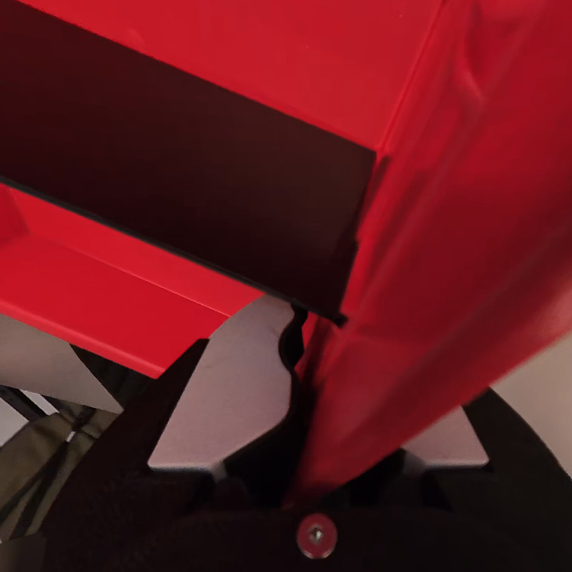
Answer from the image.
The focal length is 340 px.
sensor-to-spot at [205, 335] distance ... 0.208 m
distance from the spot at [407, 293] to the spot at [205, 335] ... 0.171 m
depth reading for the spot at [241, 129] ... 0.118 m
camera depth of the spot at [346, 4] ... 0.099 m
